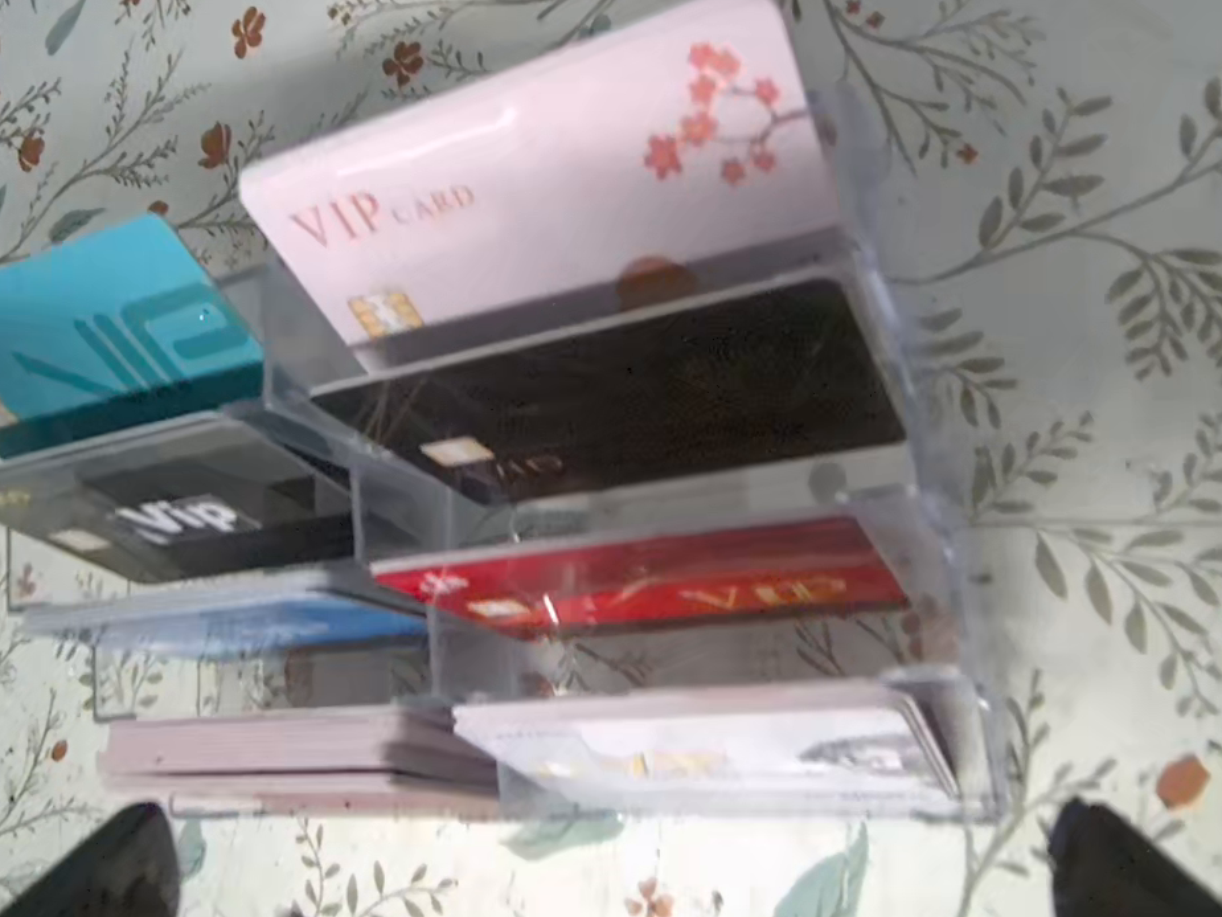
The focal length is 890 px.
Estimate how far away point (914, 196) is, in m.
0.205
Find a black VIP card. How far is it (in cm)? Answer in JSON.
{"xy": [730, 381], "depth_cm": 13.3}
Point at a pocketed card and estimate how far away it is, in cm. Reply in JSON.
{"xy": [87, 343], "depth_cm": 17.1}
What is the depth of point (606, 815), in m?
0.209
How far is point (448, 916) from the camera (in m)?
0.220
